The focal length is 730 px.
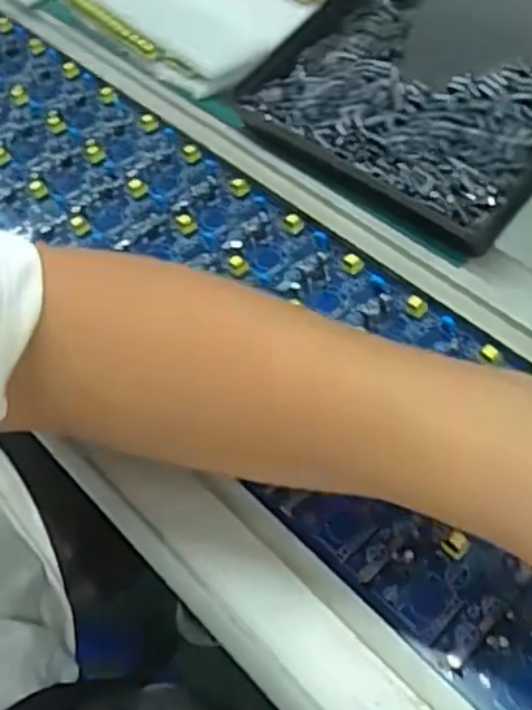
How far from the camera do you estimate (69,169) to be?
499 millimetres

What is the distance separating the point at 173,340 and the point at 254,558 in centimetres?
10.6

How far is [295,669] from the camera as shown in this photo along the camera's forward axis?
287 millimetres

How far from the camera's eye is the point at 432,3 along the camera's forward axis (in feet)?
1.55

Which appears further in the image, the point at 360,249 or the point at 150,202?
the point at 150,202

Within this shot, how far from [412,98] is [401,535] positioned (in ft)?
0.87

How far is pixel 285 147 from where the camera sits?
449mm

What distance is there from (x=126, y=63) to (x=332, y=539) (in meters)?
0.39

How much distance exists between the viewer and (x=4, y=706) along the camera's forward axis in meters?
0.39

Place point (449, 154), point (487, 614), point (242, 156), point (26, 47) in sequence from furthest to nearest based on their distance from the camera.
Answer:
point (26, 47) → point (242, 156) → point (449, 154) → point (487, 614)

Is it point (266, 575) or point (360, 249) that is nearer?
point (266, 575)

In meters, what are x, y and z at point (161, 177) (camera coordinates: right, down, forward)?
(-0.064, -0.115, 0.482)

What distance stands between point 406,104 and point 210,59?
142 mm

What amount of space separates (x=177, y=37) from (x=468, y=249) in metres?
0.27

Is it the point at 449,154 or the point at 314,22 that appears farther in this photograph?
the point at 314,22

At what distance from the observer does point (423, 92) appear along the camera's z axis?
43.4 centimetres

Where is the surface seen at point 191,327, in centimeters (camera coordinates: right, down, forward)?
(-2.5, -1.1, 26.9)

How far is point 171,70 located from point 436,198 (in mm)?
232

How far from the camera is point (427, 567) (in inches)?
12.14

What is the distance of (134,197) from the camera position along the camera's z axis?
1.553 feet

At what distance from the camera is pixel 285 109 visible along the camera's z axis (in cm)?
45.6

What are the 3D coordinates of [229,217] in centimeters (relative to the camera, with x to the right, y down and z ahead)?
(-2.0, -8.5, 45.2)

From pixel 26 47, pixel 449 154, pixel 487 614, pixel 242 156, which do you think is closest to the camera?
pixel 487 614
